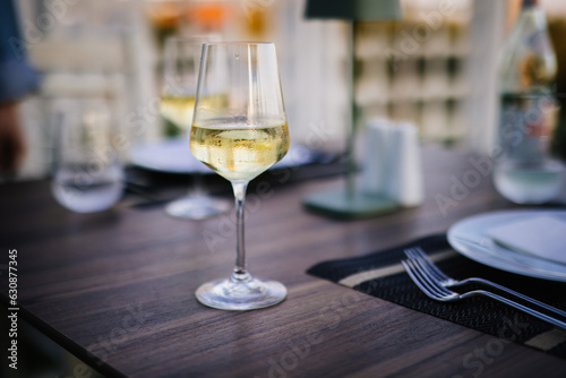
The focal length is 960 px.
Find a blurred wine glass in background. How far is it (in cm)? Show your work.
Position in the image: (182, 117)
Opposite edges: (176, 35), (196, 218)
Apparent size = sqrt((196 - 176)^2 + (218 - 35)^2) = 184 px
True size ≈ 22.1 cm
Depth = focal length * true size / apparent size = 960 * 22.1 / 184 = 115.3 cm
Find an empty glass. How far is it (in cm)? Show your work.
Position in the image: (85, 155)
Opposite edges: (78, 99), (91, 212)
Apparent size = sqrt((91 - 78)^2 + (212 - 99)^2) = 114 px
True size ≈ 13.2 cm
Depth = focal length * true size / apparent size = 960 * 13.2 / 114 = 111.2 cm
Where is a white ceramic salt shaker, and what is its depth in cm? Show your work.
Position in the image: (404, 166)
Opposite edges: (402, 122), (406, 206)
Apparent size = sqrt((406 - 402)^2 + (206 - 122)^2) = 84 px
True size ≈ 9.7 cm
Depth = focal length * true size / apparent size = 960 * 9.7 / 84 = 110.9 cm
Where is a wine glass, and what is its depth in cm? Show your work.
Position in the image: (240, 148)
Opposite edges: (238, 42), (240, 309)
Apparent size = sqrt((240 - 238)^2 + (309 - 42)^2) = 267 px
True size ≈ 23.1 cm
Depth = focal length * true size / apparent size = 960 * 23.1 / 267 = 83.1 cm
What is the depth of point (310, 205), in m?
1.11
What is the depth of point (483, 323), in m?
0.80
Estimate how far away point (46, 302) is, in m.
0.86
